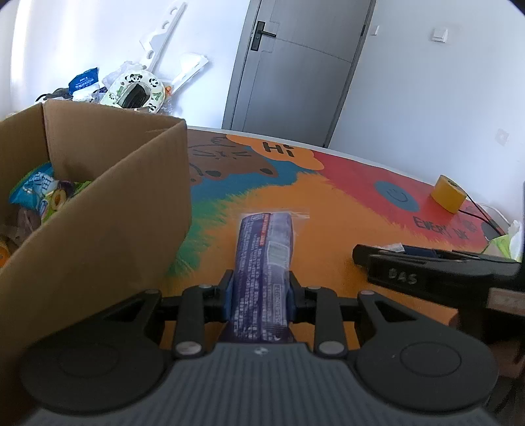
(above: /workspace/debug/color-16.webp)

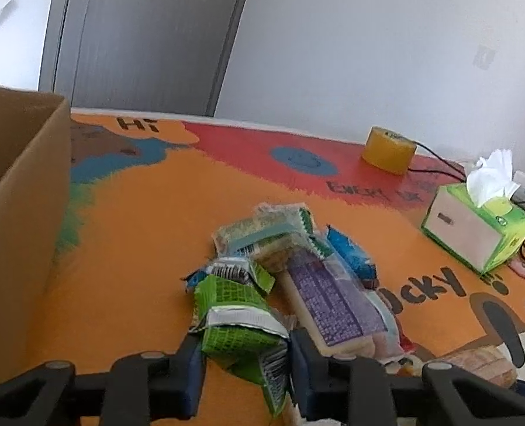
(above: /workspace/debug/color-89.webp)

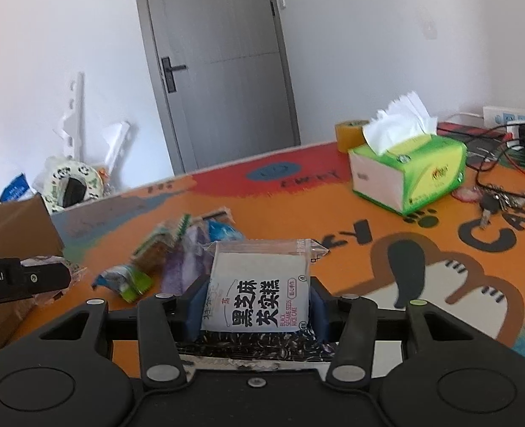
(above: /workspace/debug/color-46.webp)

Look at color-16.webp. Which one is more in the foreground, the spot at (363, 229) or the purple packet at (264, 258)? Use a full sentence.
Between the spot at (363, 229) and the purple packet at (264, 258), the one more in the foreground is the purple packet at (264, 258).
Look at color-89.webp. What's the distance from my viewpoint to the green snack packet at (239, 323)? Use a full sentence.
Seen from the camera, the green snack packet at (239, 323) lies at a depth of 13.8cm.
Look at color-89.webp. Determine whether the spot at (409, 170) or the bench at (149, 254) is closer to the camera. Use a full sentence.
When the spot at (409, 170) and the bench at (149, 254) are compared by distance to the camera, the closer is the bench at (149, 254).
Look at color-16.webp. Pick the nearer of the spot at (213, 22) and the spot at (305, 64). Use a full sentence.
Between the spot at (213, 22) and the spot at (305, 64), the one closer to the camera is the spot at (213, 22).
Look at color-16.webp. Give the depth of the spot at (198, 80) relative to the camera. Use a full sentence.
The distance from the camera to the spot at (198, 80) comes out to 145.4cm.
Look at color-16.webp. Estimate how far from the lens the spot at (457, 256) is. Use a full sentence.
The spot at (457, 256) sits 16.6cm from the camera.
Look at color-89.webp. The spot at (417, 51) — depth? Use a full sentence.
The depth of the spot at (417, 51) is 105.2cm.
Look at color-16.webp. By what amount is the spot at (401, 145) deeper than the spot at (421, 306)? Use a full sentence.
From the viewpoint, the spot at (401, 145) is farther than the spot at (421, 306) by approximately 84.8cm.
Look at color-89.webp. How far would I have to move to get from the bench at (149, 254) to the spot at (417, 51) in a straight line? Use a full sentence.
The estimated distance from the spot at (417, 51) to the bench at (149, 254) is 101.2cm.
